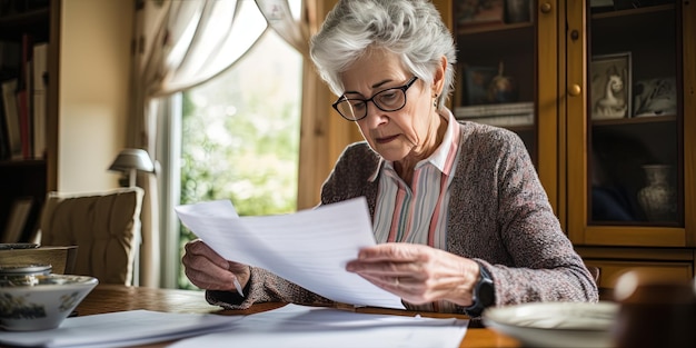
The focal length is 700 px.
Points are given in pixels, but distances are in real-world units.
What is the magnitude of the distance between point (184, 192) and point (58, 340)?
269cm

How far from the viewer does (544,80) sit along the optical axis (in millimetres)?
2262

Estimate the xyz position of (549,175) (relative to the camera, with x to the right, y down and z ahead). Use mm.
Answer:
(648, 4, 2248)

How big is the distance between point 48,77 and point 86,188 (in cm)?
54

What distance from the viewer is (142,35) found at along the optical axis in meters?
3.37

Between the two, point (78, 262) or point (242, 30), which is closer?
point (78, 262)

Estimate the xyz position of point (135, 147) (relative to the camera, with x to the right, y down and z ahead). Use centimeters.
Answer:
(-102, -13, 336)

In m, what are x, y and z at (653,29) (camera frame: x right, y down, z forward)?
(0.95, -0.45, 2.19)

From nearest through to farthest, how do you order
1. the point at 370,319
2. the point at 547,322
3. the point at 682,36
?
the point at 547,322, the point at 370,319, the point at 682,36

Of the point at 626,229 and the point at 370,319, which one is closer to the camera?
the point at 370,319

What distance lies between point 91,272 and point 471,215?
4.07 ft

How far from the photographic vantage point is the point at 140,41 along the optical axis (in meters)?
3.38

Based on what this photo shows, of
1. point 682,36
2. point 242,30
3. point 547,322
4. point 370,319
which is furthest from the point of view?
point 242,30

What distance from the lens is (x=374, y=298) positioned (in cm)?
106

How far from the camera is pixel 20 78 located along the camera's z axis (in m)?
3.50

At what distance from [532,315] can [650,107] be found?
1592 mm

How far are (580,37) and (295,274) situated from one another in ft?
5.06

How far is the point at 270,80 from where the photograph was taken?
132 inches

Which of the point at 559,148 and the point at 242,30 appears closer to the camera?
the point at 559,148

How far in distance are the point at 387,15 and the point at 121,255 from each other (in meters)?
1.12

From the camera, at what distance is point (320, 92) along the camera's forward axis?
276 cm

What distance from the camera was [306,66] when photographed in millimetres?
2822

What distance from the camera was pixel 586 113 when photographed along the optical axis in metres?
2.22
